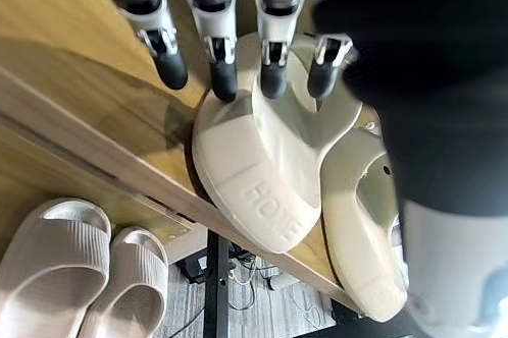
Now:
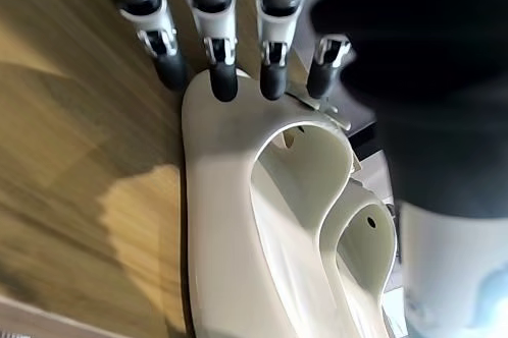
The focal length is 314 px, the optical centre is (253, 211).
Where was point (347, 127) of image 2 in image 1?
hidden
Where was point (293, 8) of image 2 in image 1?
on the gripper
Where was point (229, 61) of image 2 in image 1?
on the gripper
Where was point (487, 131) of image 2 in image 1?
on the gripper
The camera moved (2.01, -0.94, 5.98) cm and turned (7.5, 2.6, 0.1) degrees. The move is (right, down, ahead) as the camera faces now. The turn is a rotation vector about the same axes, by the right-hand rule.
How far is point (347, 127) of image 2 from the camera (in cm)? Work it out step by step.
Match in image 1: hidden, so can't triangulate
Depth: about 18.5 cm
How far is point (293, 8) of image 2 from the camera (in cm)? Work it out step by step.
Match in image 1: it moves with the camera, so can't triangulate
Depth: about 9.4 cm
